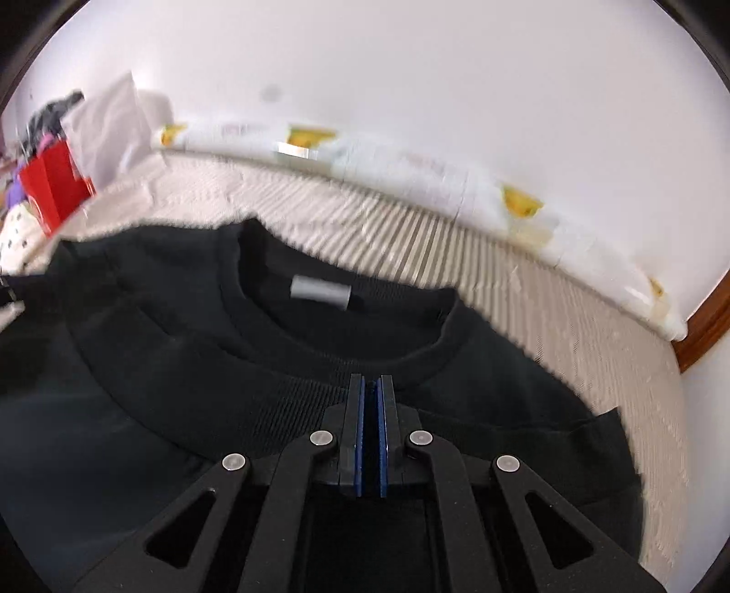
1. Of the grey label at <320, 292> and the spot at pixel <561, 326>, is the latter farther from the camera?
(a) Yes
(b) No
a
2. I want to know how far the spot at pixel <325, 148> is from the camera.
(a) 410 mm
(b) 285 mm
b
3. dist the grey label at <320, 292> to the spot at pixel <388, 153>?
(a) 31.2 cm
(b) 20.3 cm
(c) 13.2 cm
b
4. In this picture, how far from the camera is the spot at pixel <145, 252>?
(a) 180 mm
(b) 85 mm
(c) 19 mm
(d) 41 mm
a
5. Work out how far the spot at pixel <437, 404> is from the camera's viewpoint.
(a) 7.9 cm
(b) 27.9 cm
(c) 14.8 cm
c
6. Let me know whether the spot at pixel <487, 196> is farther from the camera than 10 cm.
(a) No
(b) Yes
b
